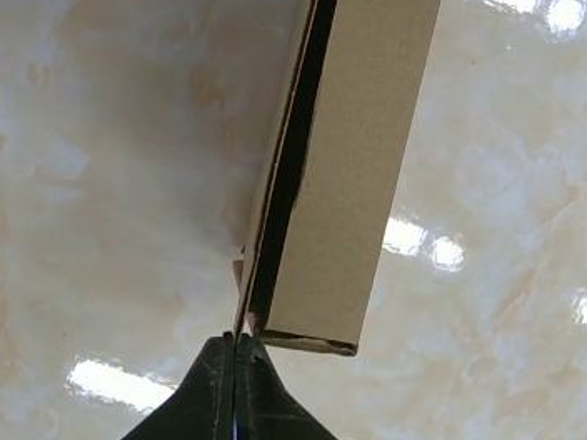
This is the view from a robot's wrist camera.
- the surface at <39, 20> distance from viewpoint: 8.5 inches
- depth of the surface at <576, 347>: 10.9 inches
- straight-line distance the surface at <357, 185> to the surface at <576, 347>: 6.8 inches
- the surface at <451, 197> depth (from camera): 10.0 inches
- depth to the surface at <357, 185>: 5.9 inches
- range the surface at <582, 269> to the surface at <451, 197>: 2.5 inches
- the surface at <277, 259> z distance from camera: 5.9 inches
